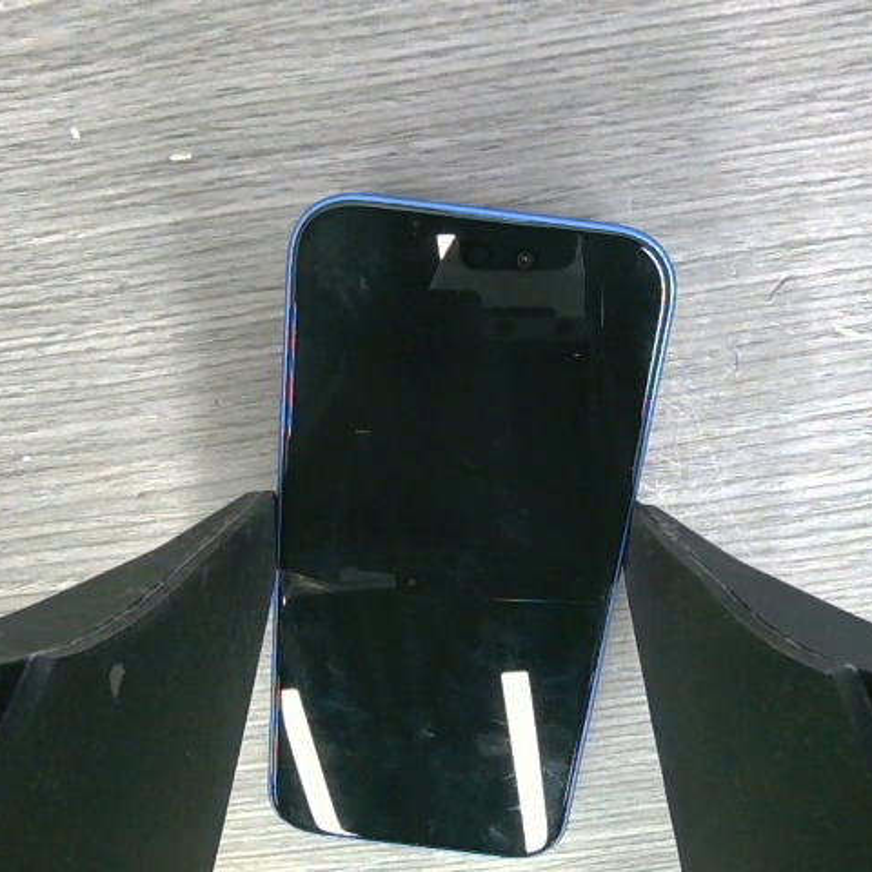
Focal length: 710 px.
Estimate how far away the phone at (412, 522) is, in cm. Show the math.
Physical size ≈ 7.0 cm
Opposite edges: (278, 506), (624, 548)
Apparent size = √((624 − 278)² + (548 − 506)²) = 349 px
Distance from the camera = focal length × physical size / apparent size = 710 × 7.0 / 349 = 14.2 cm
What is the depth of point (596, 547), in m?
0.143
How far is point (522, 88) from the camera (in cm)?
13.9
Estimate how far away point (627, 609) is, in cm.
16.2
